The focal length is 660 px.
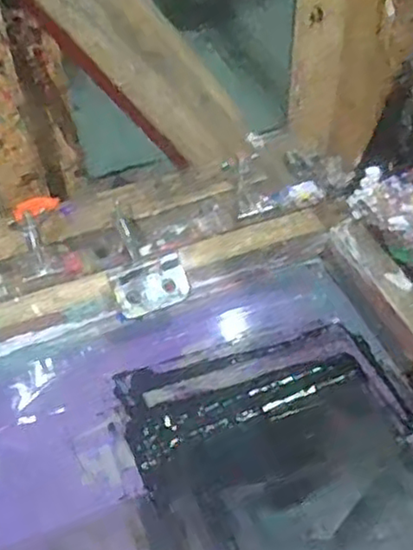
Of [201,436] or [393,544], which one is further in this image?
[201,436]

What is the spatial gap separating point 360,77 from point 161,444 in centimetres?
52.2

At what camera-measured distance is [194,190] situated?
0.676 m

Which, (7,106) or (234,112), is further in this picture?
(234,112)

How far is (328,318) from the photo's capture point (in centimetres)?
57.3

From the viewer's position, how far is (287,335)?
0.566m

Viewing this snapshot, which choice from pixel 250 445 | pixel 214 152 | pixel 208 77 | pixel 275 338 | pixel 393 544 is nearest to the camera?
pixel 393 544

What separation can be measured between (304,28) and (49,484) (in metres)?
0.586

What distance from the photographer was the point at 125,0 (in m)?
0.584

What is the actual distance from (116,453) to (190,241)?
0.197 meters

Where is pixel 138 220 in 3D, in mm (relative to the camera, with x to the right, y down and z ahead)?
(-69, -55, 664)

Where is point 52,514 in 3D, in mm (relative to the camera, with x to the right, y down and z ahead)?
(-110, 171, 466)

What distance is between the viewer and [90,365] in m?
0.546

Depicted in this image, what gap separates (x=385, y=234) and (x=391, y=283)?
4.26 inches

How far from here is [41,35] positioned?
2.162 ft

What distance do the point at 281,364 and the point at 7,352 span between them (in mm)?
231

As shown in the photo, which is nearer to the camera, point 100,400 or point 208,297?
point 100,400

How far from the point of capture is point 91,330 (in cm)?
56.4

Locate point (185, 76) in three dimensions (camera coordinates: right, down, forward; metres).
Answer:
(-0.021, -0.198, 0.657)

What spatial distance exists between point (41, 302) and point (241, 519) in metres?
0.236

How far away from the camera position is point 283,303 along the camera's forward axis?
1.928 feet

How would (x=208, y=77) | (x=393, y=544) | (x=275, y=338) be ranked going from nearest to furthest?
(x=393, y=544) < (x=275, y=338) < (x=208, y=77)

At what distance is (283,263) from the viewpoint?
61.5cm
